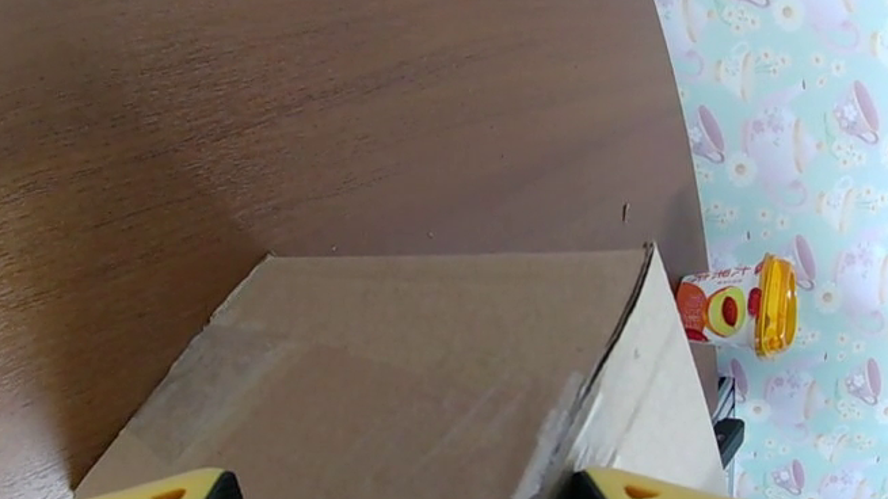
(1) Which side of the image is free of the small container near column 743, row 307, right or left?
Solution: left
(2) If the camera panned right, would the small container near column 743, row 307's distance from the centre of the view grow?
Solution: no
